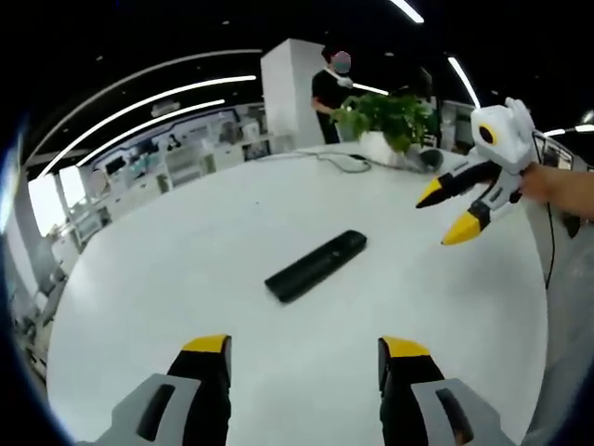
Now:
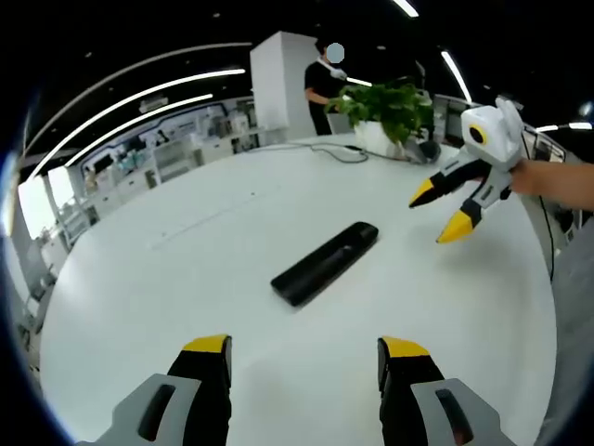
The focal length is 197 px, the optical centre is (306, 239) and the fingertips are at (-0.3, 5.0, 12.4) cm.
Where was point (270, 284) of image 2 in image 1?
[264, 283]
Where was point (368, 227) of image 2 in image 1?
[359, 236]
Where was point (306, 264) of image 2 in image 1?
[298, 266]
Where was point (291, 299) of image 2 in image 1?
[281, 297]
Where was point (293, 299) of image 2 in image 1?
[282, 297]
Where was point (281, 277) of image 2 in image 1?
[276, 277]
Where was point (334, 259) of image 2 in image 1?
[323, 263]
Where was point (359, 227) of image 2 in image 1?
[350, 235]
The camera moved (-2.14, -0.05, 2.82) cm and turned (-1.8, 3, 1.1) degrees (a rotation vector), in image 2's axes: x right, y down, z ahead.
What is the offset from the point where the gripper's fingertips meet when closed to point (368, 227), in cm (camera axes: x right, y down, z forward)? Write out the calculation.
Same point in image 1: (359, 236)
Lens distortion: too large to triangulate
Depth by eye ~ 24.7 cm
Right of the camera ~ 8.1 cm
Down from the camera ~ -1.7 cm
Offset = (right, down, depth) - fingertips = (8.1, -1.7, 24.7) - (-0.3, 5.0, 12.4) = (8.4, -6.7, 12.3) cm
If I closed now, would that point be between the fingertips? no
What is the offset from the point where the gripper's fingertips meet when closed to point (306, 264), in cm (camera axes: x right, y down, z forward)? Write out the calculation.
Same point in image 1: (298, 266)
Lens distortion: small
Corrected for the turn = (298, 266) rotated by (1.8, -3, -1.1) degrees = (288, 260)
Disparity in x = 288 - 306 = -18 px
Pixels from centre = 288 - 306 = -18 px
Depth = (focal length * move right - pixels from centre * move ahead) / disparity = (197 * (-2.14) - (-18) * 2.82) / (-18) = (-421.58 - (-50.76)) / (-18) = -370.82 / (-18) = 20.6 cm
Right of the camera = (x - centre x) * depth / focal length = (306 - 306) * 20.6 / 197 = 0.0 cm
Down from the camera = (y - centre y) * depth / focal length = (264 - 239) * 20.6 / 197 = 2.6 cm
Offset = (right, down, depth) - fingertips = (0.0, 2.6, 20.6) - (-0.3, 5.0, 12.4) = (0.3, -2.4, 8.2) cm
If I closed now, would that point be between the fingertips? no
